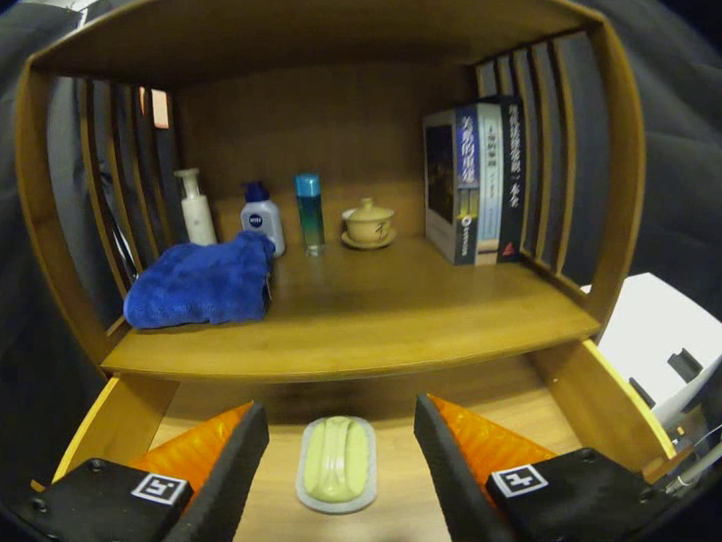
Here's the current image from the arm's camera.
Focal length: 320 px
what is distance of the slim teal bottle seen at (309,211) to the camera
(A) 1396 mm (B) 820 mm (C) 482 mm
(C) 482 mm
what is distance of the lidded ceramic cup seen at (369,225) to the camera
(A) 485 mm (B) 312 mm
(A) 485 mm
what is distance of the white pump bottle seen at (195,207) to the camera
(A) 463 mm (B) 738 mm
(A) 463 mm
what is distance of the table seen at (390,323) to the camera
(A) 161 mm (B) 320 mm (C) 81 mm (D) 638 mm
(B) 320 mm
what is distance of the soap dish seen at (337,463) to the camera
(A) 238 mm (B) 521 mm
(A) 238 mm
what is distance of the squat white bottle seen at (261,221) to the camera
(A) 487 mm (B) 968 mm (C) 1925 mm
(A) 487 mm
